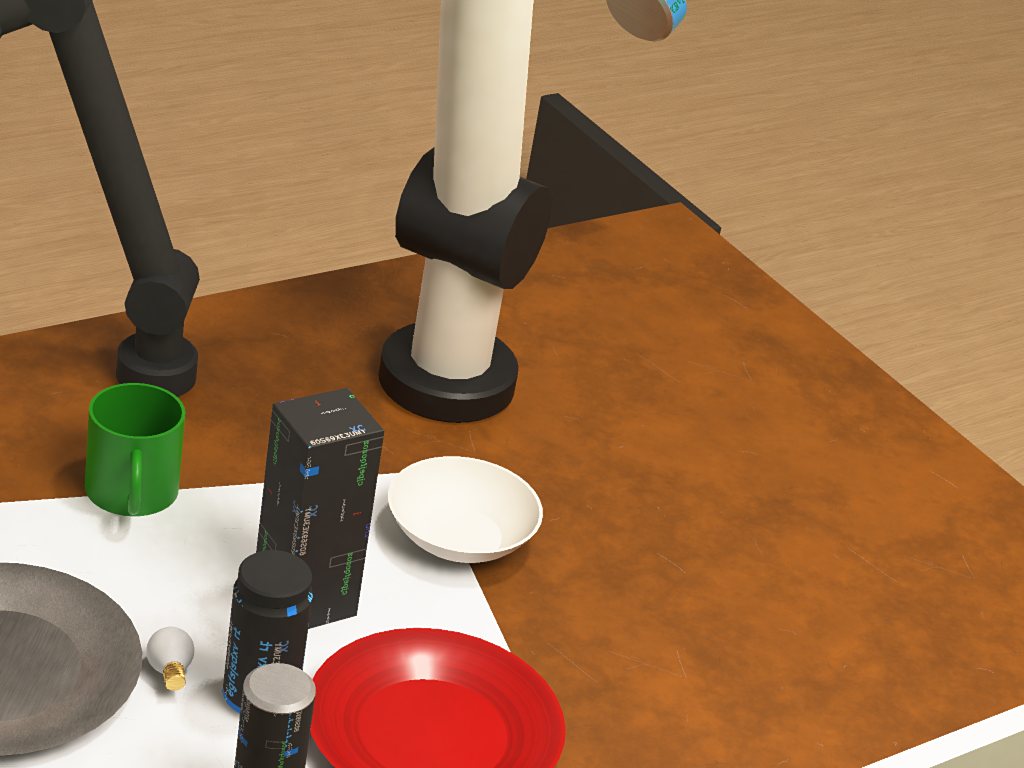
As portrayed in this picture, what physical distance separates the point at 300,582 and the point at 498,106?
0.50 metres

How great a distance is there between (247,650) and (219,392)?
0.46m

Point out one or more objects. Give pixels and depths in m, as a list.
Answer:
- bowl [464, 508]: 2.004 m
- box [322, 494]: 1.755 m

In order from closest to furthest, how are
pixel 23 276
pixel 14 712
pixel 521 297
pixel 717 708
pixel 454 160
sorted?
pixel 14 712 → pixel 717 708 → pixel 454 160 → pixel 521 297 → pixel 23 276

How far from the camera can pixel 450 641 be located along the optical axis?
1826 millimetres

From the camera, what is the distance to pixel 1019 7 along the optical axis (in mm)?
4966

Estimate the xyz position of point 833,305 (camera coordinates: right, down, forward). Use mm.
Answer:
(554, -135, 3722)

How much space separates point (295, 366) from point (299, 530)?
423 mm

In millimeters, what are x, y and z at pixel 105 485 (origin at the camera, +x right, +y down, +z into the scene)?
(-360, 90, 1913)

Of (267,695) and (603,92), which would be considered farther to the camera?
(603,92)

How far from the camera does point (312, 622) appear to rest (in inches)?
72.27

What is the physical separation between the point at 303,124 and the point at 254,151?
0.489ft

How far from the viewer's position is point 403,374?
6.944ft

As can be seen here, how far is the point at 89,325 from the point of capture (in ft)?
7.10

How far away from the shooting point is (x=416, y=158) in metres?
3.93

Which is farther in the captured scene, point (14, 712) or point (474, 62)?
point (474, 62)

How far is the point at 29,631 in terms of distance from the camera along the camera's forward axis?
1.78m

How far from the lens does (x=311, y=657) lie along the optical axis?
5.939ft
